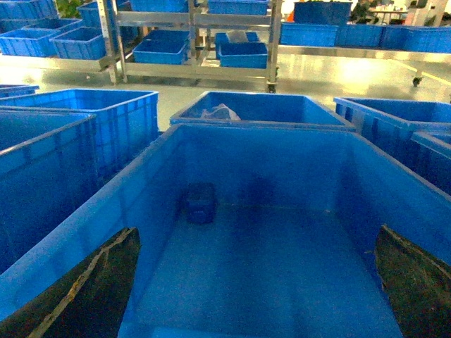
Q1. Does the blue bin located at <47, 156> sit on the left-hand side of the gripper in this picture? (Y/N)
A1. Y

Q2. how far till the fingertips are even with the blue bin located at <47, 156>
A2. 30.1 centimetres

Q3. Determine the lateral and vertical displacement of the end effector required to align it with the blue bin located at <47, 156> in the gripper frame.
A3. left by 27.9 centimetres; down by 12.0 centimetres

